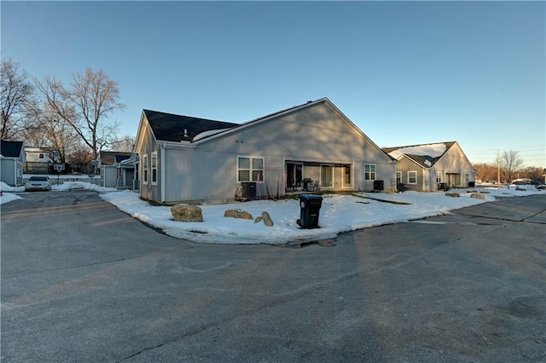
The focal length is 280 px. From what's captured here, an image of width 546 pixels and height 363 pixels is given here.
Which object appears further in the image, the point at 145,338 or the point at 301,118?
the point at 301,118

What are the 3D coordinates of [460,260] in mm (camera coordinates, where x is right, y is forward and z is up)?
(3807, 5707, -1604)

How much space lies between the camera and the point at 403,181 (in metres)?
33.2

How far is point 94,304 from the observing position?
11.3 feet

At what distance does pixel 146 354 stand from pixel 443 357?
2.64 metres

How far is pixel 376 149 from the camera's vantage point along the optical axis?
22.6 m

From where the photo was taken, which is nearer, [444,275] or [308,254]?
[444,275]

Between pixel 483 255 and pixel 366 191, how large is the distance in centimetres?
1597

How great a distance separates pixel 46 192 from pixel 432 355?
102ft

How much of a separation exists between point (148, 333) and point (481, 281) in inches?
193

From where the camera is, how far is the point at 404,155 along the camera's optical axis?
33312 millimetres

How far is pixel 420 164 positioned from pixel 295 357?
33963 mm

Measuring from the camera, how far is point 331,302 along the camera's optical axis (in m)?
3.62

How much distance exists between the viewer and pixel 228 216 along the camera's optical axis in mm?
9812

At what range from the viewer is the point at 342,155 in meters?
20.2

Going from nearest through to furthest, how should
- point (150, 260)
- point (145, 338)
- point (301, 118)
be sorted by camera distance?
point (145, 338)
point (150, 260)
point (301, 118)

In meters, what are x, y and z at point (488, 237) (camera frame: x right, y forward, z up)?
(6.23, 8.12, -1.62)

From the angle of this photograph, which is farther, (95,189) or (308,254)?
(95,189)

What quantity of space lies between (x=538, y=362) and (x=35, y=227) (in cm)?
1106

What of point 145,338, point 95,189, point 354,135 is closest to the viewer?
point 145,338

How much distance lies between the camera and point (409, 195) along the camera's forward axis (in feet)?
70.9

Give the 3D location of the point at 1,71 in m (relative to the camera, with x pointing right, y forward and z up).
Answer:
(-33.60, 34.72, 13.66)

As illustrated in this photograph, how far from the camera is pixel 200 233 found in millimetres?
7473
